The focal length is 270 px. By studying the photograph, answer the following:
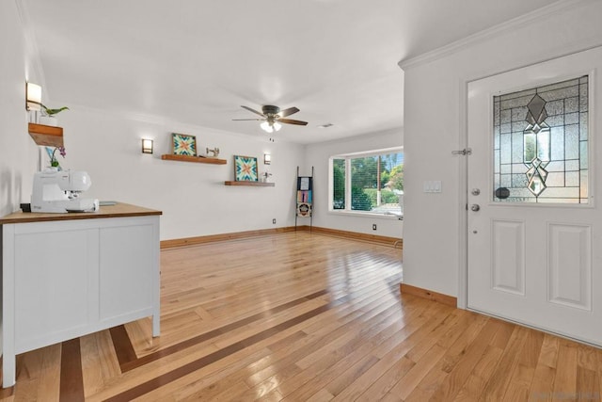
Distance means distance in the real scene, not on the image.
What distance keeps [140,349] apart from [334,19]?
9.15ft

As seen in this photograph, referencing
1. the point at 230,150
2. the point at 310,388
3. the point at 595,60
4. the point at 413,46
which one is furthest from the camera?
the point at 230,150

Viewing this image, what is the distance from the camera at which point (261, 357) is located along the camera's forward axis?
171 cm

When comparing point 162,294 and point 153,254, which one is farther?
point 162,294

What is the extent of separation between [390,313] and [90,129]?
5.24 m

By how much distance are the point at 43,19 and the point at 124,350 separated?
264 centimetres

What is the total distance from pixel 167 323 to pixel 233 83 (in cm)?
276

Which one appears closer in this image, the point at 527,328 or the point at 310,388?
the point at 310,388

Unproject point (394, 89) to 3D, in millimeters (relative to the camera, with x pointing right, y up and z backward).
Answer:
(1242, 1472, -3605)

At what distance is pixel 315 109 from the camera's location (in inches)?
176

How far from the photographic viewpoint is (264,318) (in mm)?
2238

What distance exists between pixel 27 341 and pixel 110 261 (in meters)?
0.53

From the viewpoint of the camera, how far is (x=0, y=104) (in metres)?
1.62

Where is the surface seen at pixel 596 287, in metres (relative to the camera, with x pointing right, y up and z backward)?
(2.02, -0.59, -1.85)

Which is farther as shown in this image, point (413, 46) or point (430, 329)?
point (413, 46)

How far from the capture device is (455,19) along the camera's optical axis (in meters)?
2.14

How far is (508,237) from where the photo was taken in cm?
223

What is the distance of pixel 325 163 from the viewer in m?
7.16

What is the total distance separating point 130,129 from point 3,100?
349cm

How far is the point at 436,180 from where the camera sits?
2.61 m

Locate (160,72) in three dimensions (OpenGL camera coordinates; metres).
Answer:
(-1.63, 1.48, -3.15)

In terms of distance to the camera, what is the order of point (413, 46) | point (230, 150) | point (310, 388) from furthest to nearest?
point (230, 150), point (413, 46), point (310, 388)

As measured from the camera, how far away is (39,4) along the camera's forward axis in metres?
2.01
